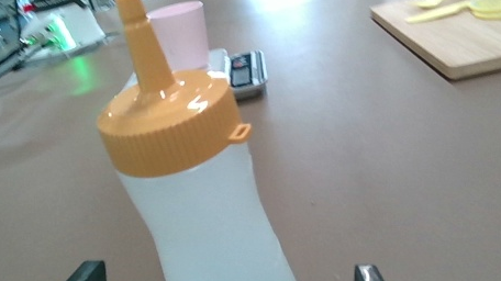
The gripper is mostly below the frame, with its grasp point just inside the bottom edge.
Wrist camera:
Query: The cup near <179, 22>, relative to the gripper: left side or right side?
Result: Left.
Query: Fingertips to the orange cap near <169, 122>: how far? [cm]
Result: ~6.6 centimeters.
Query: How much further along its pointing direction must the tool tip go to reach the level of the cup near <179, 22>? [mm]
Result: ~400 millimeters.
